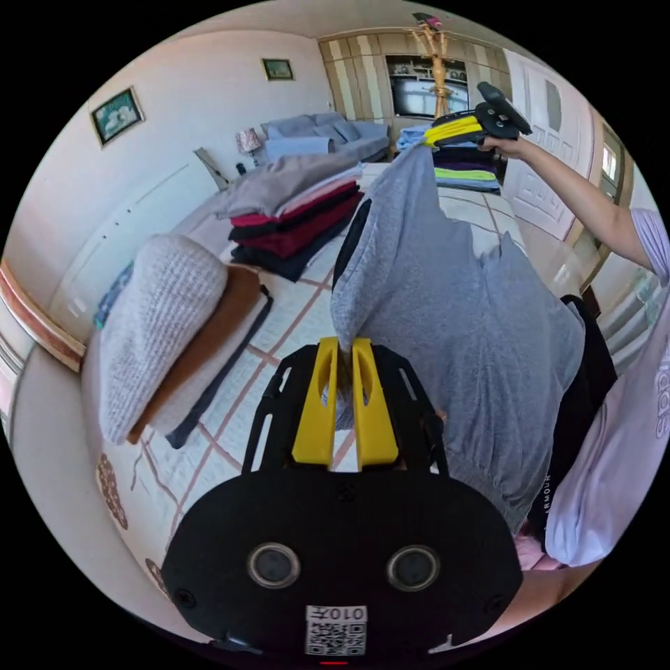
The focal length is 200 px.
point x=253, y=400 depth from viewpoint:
34 cm
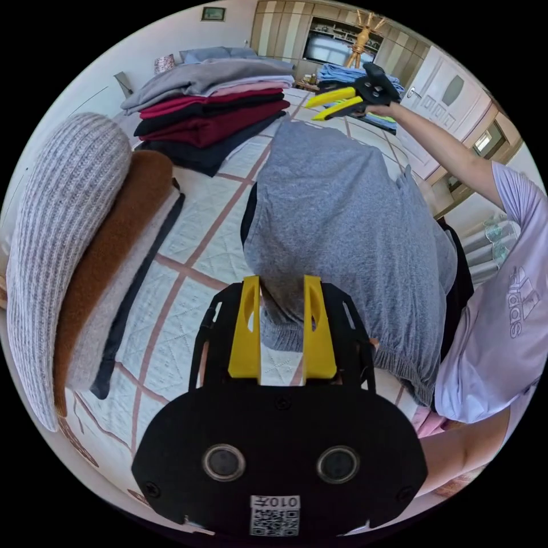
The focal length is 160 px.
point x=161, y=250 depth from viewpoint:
22 cm
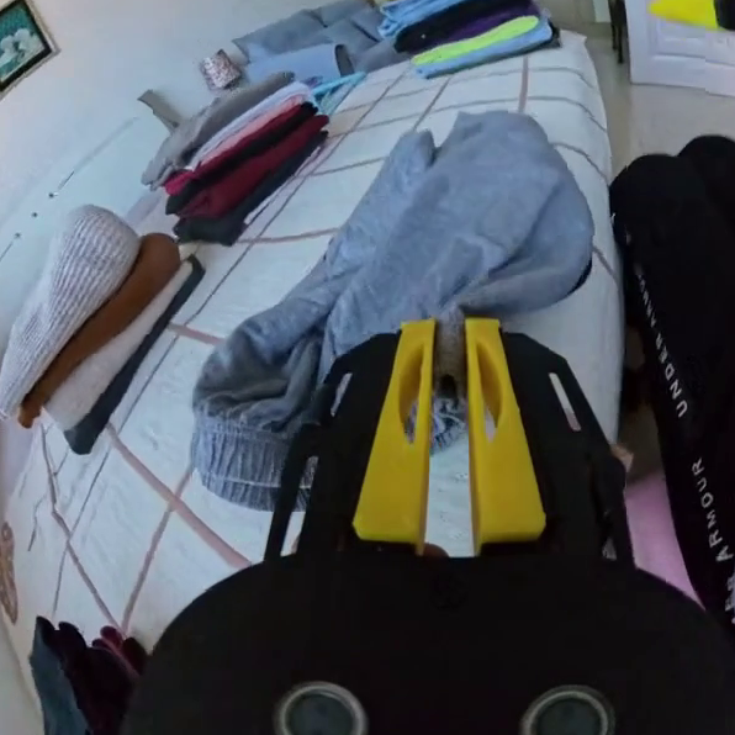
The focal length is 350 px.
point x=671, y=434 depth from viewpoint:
26 cm
